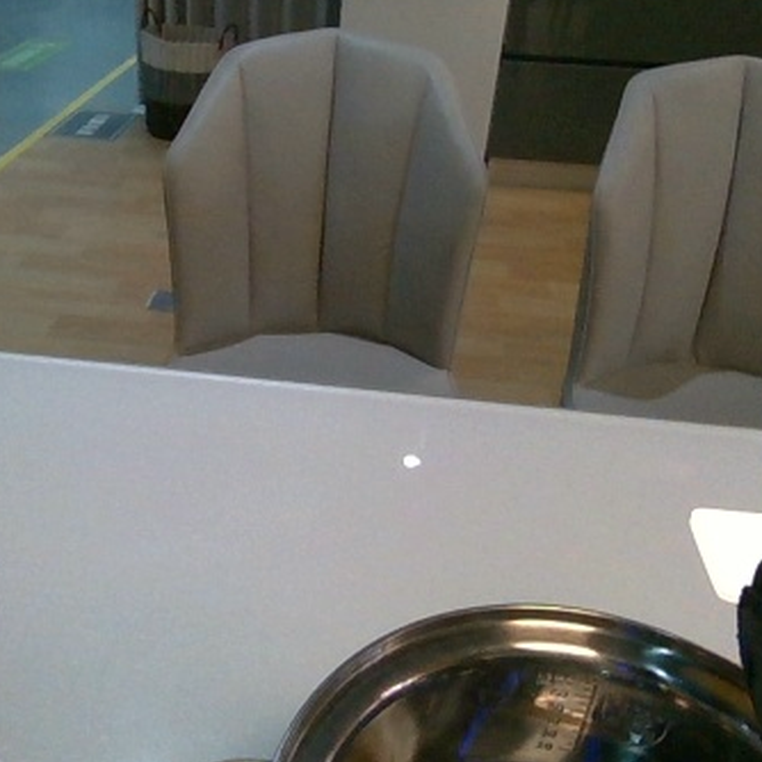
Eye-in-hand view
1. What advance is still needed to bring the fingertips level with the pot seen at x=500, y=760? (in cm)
18.0 centimetres
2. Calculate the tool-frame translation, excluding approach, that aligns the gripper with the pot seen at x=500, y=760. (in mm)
88 millimetres to the right and 267 millimetres down
